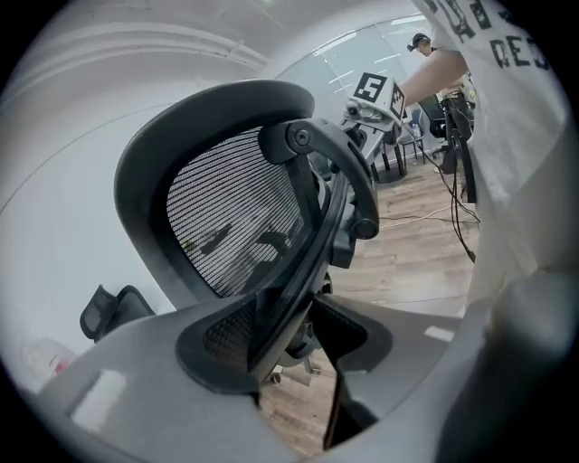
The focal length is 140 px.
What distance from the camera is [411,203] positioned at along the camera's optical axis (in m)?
1.148

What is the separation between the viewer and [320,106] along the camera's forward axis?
6.453 ft

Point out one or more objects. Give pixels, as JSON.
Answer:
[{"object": "soft mesh", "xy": [231, 217]}]

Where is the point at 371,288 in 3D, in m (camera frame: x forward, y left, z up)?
(0.866, -0.626, -0.457)

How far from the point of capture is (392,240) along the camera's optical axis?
1010mm

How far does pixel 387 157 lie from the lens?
1891mm

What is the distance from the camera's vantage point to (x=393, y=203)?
4.320 feet

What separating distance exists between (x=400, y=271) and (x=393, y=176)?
1648 millimetres

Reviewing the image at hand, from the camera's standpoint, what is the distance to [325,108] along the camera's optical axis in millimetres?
1963

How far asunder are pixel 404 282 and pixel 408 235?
0.448 m

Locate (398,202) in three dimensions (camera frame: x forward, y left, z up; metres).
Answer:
(1.284, -1.270, 0.291)

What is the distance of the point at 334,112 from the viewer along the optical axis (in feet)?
6.461

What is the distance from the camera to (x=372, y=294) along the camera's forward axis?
83.5cm

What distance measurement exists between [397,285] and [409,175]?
1695 millimetres
